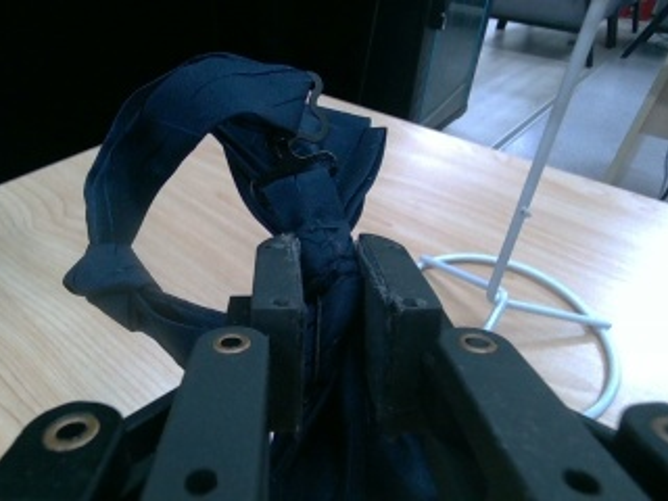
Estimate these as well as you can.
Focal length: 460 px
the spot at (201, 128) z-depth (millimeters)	109
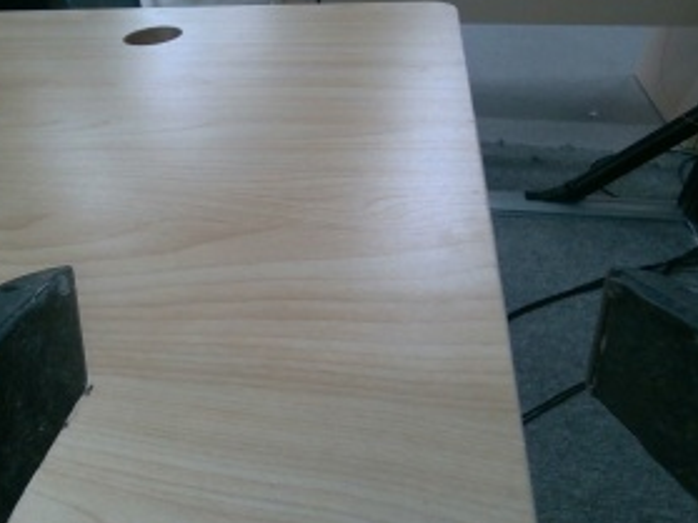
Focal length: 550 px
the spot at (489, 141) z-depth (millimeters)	1587
